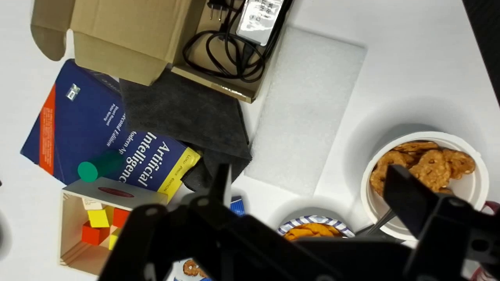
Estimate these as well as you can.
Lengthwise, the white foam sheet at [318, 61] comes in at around 23 centimeters.
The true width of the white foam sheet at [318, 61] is 11 centimeters.
